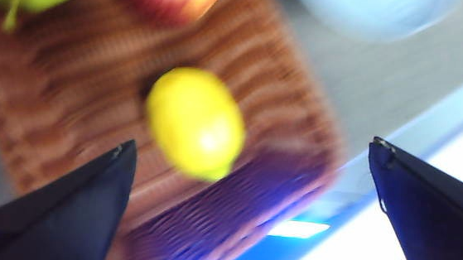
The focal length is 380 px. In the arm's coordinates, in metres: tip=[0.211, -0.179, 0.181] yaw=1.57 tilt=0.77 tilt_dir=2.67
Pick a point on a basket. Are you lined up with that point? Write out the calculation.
Basket: at (257, 84)
Going straight down, the gripper lands at: (180, 171)
Gap right in the image ≈ 0.066 m
Gap up in the image ≈ 0.072 m
Image right, in the arm's axes = (cos(yaw), sin(yaw)) = (cos(1.57), sin(1.57)) = (0.001, 1.000)
Image up, in the arm's axes = (-sin(yaw), cos(yaw)) = (-1.000, 0.001)
Move = gap right * image right + gap up * image up = 0.066 * (0.001, 1.000) + 0.072 * (-1.000, 0.001) = (-0.072, 0.066) m
Target = tip + move = (0.211, -0.179) + (-0.072, 0.066) = (0.139, -0.113) m
Distance to move = sqrt((-0.072)^2 + 0.066^2) = 0.098 m
Lined up (within 0.02 m)? 0.098 >= 0.02, so no
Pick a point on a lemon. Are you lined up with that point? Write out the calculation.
Lemon: at (195, 122)
Going straight down, the gripper lands at: (180, 171)
Gap right in the image ≈ 0.004 m
Gap up in the image ≈ 0.027 m
Image right, in the arm's axes = (cos(yaw), sin(yaw)) = (cos(1.57), sin(1.57)) = (0.001, 1.000)
Image up, in the arm's axes = (-sin(yaw), cos(yaw)) = (-1.000, 0.001)
Move = gap right * image right + gap up * image up = 0.004 * (0.001, 1.000) + 0.027 * (-1.000, 0.001) = (-0.027, 0.004) m
Target = tip + move = (0.211, -0.179) + (-0.027, 0.004) = (0.184, -0.175) m
Distance to move = sqrt((-0.027)^2 + 0.004^2) = 0.027 m
Lined up (within 0.02 m)? 0.027 >= 0.02, so no
